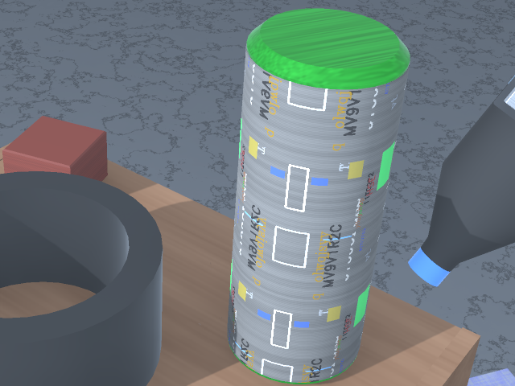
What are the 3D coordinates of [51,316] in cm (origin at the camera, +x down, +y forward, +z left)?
(4.1, 30.9, 6.8)

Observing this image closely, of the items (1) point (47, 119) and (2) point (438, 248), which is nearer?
(1) point (47, 119)

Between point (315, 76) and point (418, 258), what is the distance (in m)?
0.472

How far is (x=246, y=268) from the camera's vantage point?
33.3 cm

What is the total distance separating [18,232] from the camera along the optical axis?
0.379 metres

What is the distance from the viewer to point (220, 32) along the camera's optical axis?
3317 millimetres

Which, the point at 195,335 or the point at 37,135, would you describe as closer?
the point at 195,335

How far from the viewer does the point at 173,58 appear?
10.249 ft

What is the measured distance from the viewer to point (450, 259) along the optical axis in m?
0.722

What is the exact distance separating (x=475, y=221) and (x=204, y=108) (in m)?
2.209

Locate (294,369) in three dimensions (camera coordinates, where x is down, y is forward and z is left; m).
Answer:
(0.065, 0.347, -0.014)

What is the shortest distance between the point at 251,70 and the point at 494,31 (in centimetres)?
335.9

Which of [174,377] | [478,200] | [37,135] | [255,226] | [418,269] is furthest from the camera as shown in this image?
[418,269]

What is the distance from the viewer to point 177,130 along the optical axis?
2.736 meters

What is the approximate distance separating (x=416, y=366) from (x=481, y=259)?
2016 millimetres

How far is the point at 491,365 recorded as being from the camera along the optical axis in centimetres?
201.2

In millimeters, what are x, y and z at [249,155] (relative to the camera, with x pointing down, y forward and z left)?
(-12, 310, 3)

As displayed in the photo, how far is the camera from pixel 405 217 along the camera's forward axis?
244.9 cm

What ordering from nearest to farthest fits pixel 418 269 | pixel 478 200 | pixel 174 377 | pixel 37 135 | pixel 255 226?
pixel 255 226 < pixel 174 377 < pixel 37 135 < pixel 478 200 < pixel 418 269

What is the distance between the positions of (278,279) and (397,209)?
218.3cm

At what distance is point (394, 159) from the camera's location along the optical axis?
105.71 inches

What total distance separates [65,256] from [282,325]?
105mm
